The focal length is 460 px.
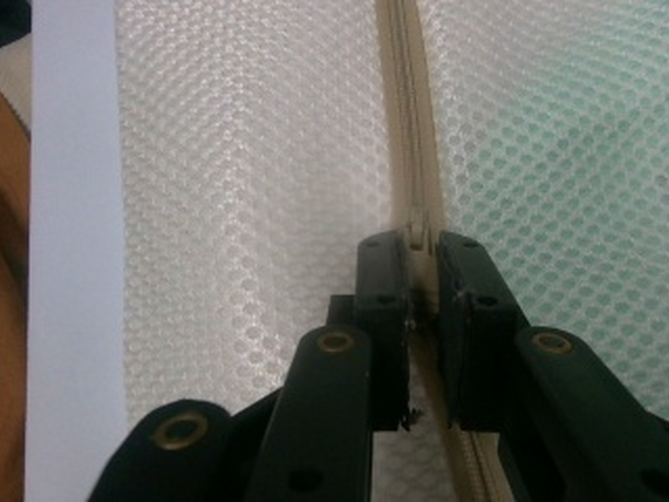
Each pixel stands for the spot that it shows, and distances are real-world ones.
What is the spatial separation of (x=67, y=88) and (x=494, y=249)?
13.0cm

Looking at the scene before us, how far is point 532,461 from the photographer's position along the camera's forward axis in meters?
0.063

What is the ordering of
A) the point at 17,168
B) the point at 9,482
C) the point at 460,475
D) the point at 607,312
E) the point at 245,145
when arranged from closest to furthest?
the point at 460,475 < the point at 607,312 < the point at 245,145 < the point at 9,482 < the point at 17,168

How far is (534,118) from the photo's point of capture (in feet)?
0.389

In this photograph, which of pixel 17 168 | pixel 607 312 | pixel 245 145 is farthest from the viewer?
pixel 17 168

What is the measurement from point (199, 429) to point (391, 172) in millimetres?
67

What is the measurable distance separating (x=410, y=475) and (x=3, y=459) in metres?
0.172

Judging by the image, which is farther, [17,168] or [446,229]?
[17,168]

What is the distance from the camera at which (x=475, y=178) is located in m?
0.104

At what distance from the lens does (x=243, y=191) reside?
12.3 centimetres

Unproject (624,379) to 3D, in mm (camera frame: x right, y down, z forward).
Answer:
(60, 26, 88)

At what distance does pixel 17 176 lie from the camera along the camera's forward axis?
0.208m

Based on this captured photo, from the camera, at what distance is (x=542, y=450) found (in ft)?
0.203

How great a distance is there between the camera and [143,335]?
4.87 inches

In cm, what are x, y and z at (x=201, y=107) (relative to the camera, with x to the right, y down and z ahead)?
(-3.7, -4.0, 13.0)

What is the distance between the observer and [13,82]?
0.708ft

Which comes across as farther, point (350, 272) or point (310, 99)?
point (310, 99)

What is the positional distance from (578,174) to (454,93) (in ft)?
0.133

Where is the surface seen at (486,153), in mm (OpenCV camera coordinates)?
(40, -26, 118)

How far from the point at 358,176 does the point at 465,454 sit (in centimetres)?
6.3

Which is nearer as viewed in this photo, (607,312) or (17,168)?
(607,312)

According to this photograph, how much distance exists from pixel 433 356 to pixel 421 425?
0.044ft

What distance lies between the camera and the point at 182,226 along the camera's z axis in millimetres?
125
